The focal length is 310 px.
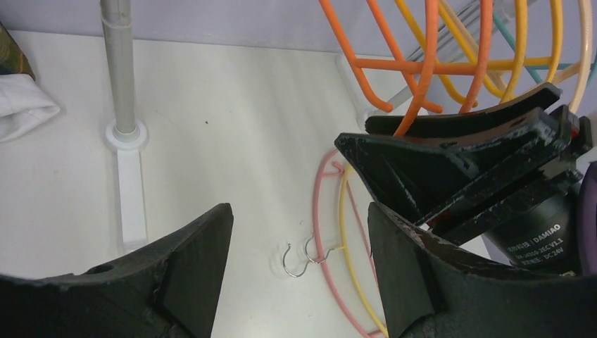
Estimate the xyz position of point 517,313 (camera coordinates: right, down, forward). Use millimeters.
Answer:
(36, 24, 50)

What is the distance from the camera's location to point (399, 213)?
19.4 cm

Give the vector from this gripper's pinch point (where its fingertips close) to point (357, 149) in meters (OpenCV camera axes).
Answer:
(0.037, -0.032, 0.052)

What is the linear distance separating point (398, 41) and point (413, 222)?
0.780m

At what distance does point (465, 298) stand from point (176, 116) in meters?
0.545

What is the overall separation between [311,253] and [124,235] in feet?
0.989

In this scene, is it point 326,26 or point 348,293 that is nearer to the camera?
point 348,293

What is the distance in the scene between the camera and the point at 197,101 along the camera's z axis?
556 mm

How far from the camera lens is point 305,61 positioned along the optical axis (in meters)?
0.717

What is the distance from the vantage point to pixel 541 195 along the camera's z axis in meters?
0.138

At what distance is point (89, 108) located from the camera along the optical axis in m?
0.466

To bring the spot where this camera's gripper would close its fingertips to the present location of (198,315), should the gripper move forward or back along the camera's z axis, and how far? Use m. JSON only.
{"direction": "back", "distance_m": 0.050}

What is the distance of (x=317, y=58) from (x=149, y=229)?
53.4cm

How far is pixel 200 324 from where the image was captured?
0.102 m

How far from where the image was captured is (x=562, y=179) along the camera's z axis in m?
0.132

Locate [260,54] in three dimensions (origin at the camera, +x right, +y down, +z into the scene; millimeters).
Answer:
(-93, -252, 663)

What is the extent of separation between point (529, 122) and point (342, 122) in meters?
0.581

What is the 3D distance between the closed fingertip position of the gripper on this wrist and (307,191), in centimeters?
44.8

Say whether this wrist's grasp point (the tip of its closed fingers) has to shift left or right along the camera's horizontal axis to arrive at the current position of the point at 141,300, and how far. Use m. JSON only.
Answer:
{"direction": "left", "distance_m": 0.033}

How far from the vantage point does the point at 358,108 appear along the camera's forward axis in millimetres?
738

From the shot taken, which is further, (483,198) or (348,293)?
(348,293)

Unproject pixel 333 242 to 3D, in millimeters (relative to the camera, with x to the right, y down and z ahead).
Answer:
(57, 139, 583)

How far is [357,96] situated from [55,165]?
60.2 centimetres

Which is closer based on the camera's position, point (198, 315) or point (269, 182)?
point (198, 315)

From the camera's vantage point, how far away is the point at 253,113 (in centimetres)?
60.1

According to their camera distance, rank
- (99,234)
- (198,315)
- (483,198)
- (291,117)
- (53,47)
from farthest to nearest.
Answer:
(291,117), (53,47), (99,234), (483,198), (198,315)

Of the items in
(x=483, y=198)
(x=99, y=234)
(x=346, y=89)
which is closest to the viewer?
(x=483, y=198)
